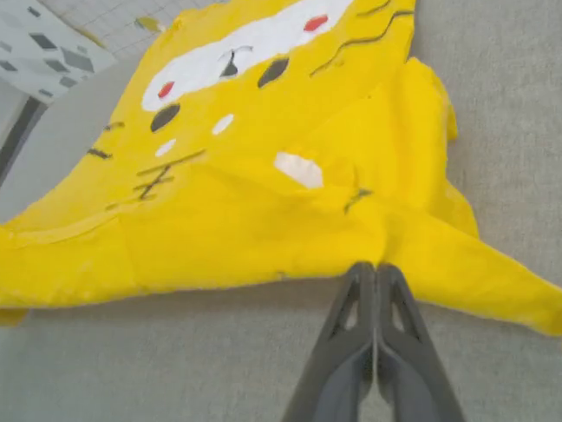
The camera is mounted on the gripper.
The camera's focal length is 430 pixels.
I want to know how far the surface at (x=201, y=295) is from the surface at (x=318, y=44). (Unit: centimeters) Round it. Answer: 18 cm
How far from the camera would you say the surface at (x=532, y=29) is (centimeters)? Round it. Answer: 20 cm
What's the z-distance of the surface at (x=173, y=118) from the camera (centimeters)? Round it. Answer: 37 cm
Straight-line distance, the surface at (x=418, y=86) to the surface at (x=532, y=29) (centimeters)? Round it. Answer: 8 cm
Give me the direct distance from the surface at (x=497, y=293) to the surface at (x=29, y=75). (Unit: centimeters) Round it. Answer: 183 cm
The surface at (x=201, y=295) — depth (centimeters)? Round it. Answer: 27 cm
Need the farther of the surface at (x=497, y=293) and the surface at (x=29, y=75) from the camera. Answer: the surface at (x=29, y=75)
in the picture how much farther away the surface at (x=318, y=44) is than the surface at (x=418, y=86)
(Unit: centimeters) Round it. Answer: 11 cm
